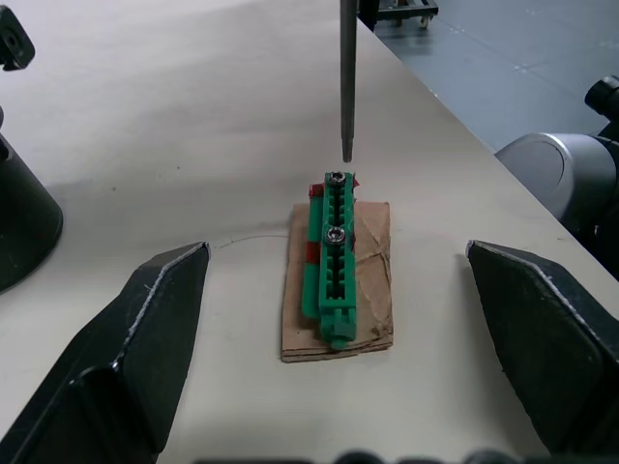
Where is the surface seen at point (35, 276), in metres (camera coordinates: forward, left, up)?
(0.111, 0.081, -0.013)

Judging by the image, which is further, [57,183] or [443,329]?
[57,183]

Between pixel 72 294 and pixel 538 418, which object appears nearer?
pixel 538 418

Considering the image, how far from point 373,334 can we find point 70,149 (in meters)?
0.140

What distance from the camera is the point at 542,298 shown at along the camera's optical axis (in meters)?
0.069

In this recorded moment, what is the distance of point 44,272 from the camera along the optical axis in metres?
0.112

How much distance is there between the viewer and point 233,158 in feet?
0.459

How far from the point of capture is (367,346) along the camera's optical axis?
8.9 cm

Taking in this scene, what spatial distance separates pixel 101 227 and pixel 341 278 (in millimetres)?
82

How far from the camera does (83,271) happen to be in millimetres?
110

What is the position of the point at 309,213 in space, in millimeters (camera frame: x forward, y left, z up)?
(118, 0, 6)

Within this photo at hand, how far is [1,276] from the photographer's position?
4.19 inches

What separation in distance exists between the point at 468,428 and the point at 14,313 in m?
0.117

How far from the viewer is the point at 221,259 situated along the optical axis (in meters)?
0.110

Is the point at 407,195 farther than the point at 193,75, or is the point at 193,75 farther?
the point at 193,75

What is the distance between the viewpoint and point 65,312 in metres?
0.101

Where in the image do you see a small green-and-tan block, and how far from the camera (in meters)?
(332, 253), 0.096 meters

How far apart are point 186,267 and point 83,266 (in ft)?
0.148
